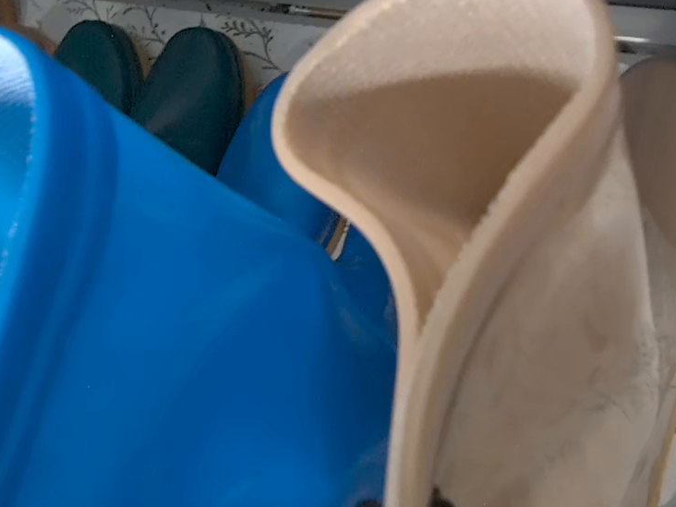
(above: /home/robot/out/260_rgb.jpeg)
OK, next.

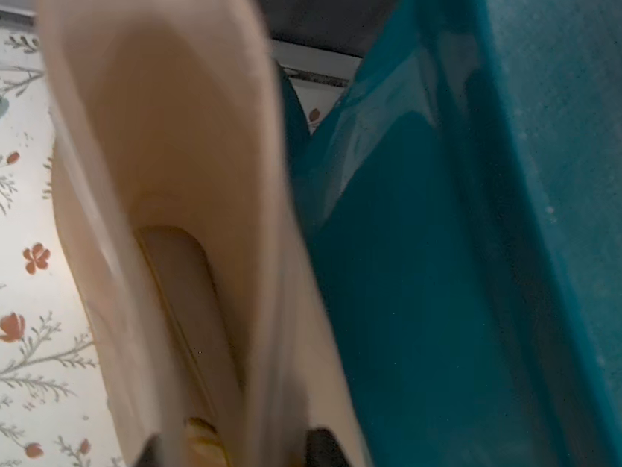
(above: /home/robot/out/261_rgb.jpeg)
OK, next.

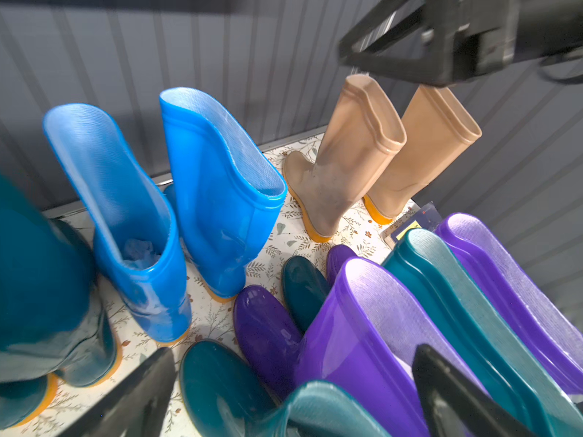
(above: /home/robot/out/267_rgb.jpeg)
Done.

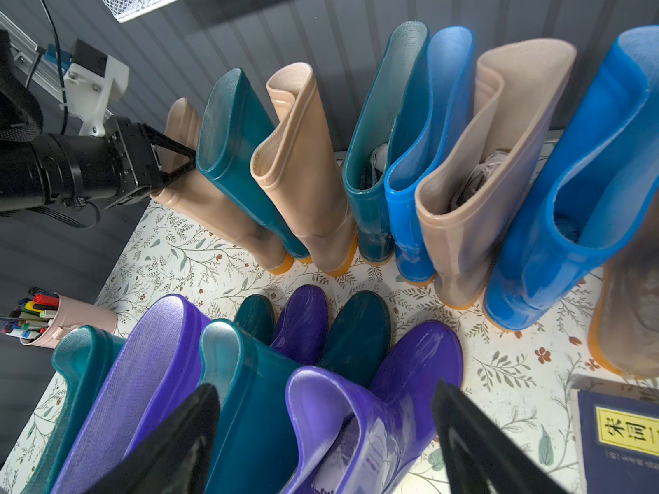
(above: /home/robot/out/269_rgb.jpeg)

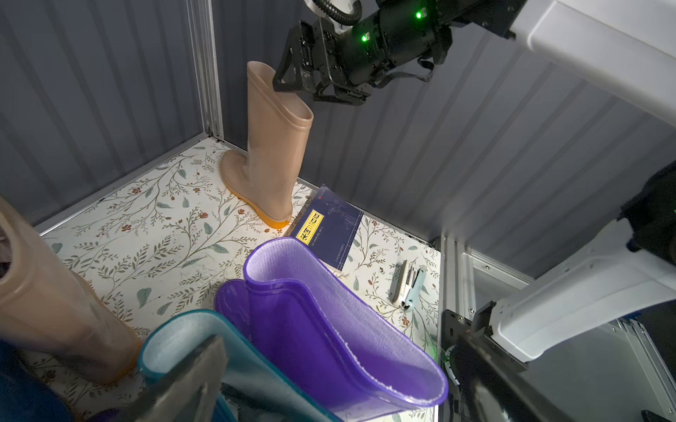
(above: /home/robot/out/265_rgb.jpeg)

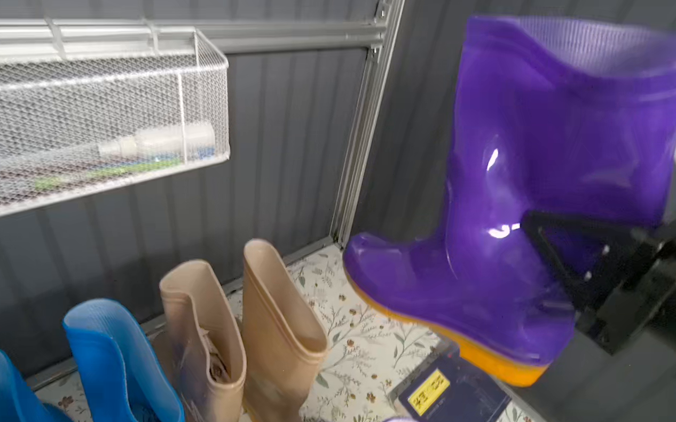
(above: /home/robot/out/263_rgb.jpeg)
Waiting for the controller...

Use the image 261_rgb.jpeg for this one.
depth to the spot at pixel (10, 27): 30.2 cm
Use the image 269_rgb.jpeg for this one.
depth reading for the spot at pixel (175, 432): 7.3 cm
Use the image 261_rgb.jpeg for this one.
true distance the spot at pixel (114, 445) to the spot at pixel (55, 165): 16.1 cm
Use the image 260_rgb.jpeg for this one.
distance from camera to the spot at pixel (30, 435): 12.2 cm
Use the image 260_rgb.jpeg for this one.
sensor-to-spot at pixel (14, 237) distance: 11.1 cm
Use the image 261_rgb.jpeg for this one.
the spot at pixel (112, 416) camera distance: 28.9 cm
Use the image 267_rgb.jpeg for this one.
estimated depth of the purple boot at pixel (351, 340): 17.4 cm
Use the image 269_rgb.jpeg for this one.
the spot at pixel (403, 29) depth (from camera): 25.3 cm
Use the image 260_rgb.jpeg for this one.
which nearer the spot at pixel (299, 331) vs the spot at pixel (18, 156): The spot at pixel (18, 156)
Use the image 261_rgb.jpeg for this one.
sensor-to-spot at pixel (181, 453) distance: 9.9 cm
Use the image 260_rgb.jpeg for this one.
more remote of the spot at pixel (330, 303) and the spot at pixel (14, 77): The spot at pixel (330, 303)
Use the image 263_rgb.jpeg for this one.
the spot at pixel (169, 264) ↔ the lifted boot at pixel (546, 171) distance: 59.2 cm
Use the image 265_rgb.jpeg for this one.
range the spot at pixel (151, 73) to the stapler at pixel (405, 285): 67.9 cm
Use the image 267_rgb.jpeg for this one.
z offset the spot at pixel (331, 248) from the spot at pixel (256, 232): 23.9 cm
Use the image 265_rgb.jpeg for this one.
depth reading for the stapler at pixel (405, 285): 49.5 cm
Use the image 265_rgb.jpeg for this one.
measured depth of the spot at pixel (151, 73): 49.7 cm
